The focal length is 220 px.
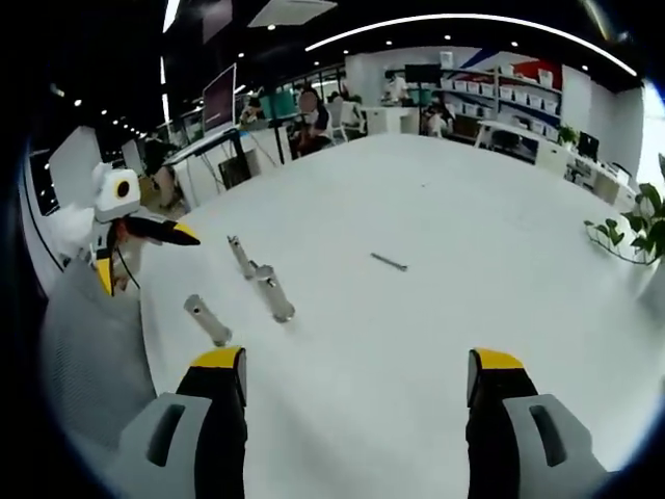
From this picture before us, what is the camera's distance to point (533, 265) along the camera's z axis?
0.234 metres

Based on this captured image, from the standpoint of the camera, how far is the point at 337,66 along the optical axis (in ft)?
13.372

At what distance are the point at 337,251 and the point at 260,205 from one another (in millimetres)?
255

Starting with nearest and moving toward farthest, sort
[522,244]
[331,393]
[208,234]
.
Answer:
1. [331,393]
2. [522,244]
3. [208,234]

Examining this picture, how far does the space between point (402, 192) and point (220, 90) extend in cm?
74.3

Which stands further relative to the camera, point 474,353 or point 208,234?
point 208,234

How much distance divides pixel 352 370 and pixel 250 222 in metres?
0.335

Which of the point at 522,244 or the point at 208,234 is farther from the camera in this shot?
the point at 208,234

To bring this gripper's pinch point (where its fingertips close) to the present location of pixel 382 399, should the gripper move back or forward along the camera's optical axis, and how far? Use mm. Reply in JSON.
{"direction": "forward", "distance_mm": 24}

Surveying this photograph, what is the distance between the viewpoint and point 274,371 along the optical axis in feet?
0.578

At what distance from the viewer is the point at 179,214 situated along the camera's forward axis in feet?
8.108

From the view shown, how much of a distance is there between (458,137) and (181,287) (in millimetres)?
5179

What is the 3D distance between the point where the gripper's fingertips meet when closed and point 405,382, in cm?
7.4

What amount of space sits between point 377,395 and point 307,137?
251.3 centimetres

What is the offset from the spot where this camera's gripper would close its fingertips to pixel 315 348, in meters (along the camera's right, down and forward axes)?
(-0.034, 0.028, 0.068)

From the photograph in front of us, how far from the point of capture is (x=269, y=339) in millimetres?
204

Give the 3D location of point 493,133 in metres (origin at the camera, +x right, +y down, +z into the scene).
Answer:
(2.656, -2.184, 2.905)

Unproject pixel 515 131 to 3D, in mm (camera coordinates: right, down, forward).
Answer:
(2295, -1660, 1971)

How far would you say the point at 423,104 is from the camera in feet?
9.921

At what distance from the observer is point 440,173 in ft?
1.661

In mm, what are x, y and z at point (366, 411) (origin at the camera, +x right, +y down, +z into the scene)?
(16, 127, 144)

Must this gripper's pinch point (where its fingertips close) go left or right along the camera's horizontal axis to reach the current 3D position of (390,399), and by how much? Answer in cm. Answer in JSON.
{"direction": "right", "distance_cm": 3.1}

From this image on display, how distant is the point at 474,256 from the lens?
265mm

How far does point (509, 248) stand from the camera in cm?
26.7

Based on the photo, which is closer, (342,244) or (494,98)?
(342,244)

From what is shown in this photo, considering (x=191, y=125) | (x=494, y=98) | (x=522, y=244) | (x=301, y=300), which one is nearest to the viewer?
(x=301, y=300)

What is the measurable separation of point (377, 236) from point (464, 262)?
0.130 meters
